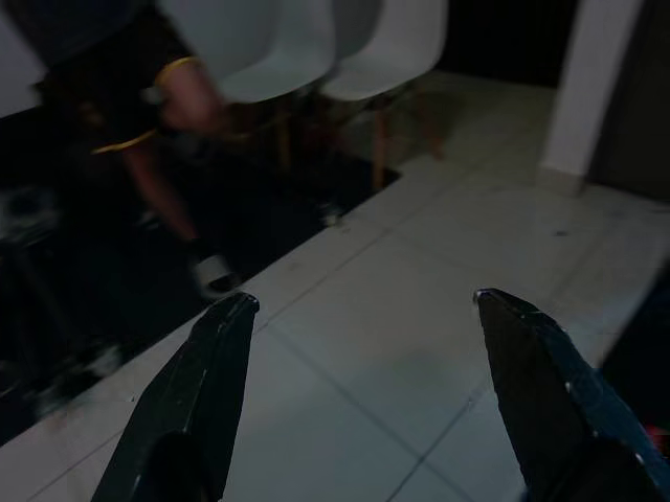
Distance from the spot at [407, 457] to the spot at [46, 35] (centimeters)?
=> Approx. 118.3 centimeters
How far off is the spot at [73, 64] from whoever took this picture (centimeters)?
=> Approx. 93.1 centimeters
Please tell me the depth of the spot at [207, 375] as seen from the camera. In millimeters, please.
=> Approx. 76 millimeters
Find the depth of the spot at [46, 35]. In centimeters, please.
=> Approx. 90.8 centimeters
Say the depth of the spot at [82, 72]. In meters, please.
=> Approx. 0.942 meters
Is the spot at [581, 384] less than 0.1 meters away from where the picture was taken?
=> Yes
